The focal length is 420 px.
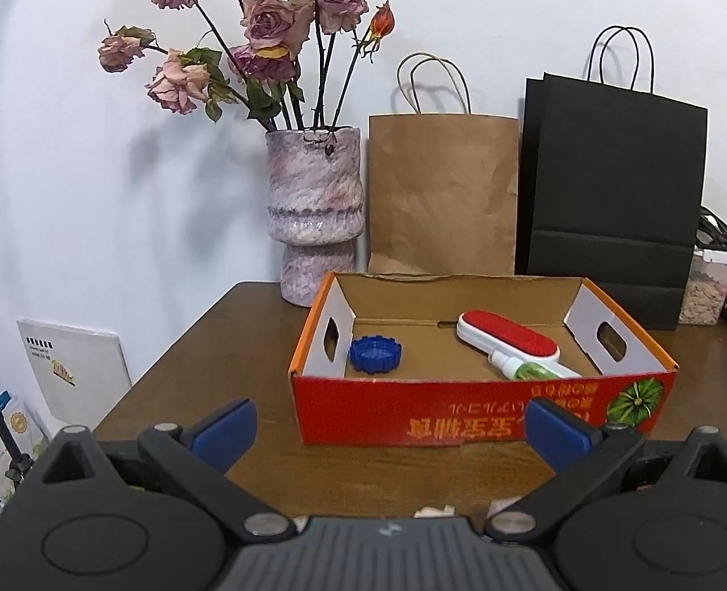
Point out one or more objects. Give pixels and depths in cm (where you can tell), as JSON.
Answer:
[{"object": "black paper bag", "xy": [615, 186], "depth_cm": 45.1}, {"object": "red-and-white lint brush", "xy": [507, 343], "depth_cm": 42.4}, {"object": "small green bottle", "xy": [533, 371]}, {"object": "red cardboard box", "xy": [479, 412], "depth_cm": 30.4}, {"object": "blue ridged cap", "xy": [375, 354], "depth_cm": 42.7}, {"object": "brown paper bag", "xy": [442, 192], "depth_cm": 53.6}]

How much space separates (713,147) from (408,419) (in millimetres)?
660

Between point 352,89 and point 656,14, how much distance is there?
0.502m

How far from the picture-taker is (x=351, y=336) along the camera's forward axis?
0.488m

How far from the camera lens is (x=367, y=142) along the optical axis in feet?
1.918

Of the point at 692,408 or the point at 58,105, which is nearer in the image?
the point at 692,408

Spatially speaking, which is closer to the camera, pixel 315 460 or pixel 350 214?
pixel 315 460

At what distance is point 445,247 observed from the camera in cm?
55.3

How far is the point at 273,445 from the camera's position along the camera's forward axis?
32.9cm

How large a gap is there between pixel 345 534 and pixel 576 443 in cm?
7.1

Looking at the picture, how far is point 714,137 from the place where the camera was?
0.477 m

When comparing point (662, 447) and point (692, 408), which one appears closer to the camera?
point (662, 447)

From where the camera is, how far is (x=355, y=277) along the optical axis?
508 mm

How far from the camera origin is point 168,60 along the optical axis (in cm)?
37.8

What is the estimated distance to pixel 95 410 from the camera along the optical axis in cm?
91.3

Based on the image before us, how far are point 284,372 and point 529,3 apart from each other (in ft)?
1.953

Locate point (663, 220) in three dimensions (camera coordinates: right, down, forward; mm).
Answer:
(394, -101, 448)

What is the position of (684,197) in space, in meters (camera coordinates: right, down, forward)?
(0.422, -0.132, 0.429)
